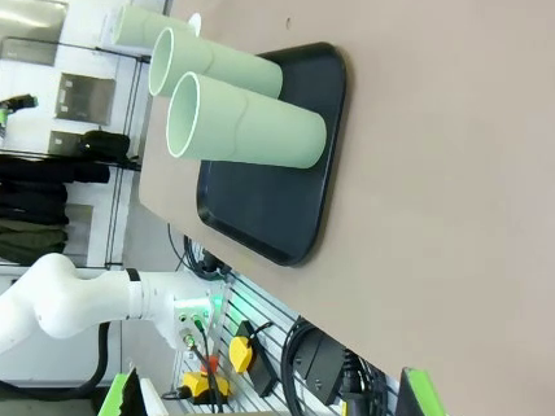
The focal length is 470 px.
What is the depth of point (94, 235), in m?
4.302
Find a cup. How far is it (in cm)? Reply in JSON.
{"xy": [221, 121], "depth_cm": 43.2}
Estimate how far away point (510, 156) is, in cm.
31.5
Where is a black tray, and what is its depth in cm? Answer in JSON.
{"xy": [266, 208], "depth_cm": 61.1}
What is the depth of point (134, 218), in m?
4.326
